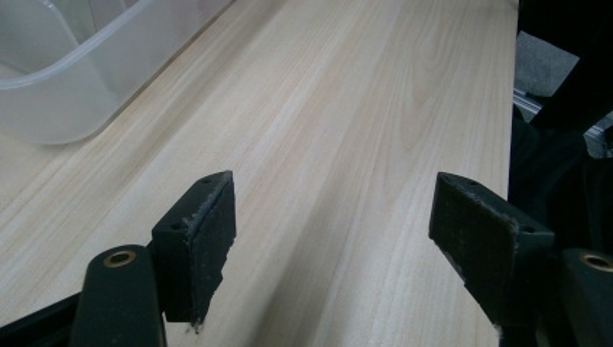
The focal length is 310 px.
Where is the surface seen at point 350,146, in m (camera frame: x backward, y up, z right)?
(-0.185, 0.016, 0.026)

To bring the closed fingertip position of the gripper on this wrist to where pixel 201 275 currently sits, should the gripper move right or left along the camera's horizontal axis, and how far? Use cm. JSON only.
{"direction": "left", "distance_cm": 3.4}

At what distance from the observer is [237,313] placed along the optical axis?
5.19 inches

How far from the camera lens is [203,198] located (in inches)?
3.21

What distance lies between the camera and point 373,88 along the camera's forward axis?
0.21 metres

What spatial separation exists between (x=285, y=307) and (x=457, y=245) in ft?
0.27

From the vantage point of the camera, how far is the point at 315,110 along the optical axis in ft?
0.63

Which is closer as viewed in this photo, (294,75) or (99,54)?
(99,54)

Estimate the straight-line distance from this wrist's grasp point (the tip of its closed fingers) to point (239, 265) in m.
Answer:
0.06

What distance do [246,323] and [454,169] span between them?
0.478 ft

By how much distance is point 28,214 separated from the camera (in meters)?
0.13

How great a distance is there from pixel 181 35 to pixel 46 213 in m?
0.11

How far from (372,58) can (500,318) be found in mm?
197

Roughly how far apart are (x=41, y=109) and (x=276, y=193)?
102 millimetres

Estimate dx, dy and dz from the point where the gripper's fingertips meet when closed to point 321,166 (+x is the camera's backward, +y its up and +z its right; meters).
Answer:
(-0.061, 0.011, -0.001)

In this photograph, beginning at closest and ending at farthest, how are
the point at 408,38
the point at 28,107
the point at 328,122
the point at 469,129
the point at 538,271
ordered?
the point at 538,271 < the point at 28,107 < the point at 328,122 < the point at 469,129 < the point at 408,38

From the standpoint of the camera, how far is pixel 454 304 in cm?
15.1

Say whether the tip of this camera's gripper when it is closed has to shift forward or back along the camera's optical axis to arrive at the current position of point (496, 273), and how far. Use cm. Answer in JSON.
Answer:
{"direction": "back", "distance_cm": 4.5}

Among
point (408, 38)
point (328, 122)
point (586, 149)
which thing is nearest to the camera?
point (328, 122)

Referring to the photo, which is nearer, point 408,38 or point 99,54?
point 99,54

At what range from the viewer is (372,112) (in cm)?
20.2

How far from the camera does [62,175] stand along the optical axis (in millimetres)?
144

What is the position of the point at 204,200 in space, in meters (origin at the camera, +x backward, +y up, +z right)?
(-0.080, -0.007, -0.026)

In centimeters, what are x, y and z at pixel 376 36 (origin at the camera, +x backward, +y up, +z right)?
(-24.0, 10.5, 5.4)

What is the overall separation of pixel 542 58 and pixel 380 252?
175.5 cm

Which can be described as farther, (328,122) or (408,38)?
(408,38)

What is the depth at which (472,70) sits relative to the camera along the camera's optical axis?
0.24m
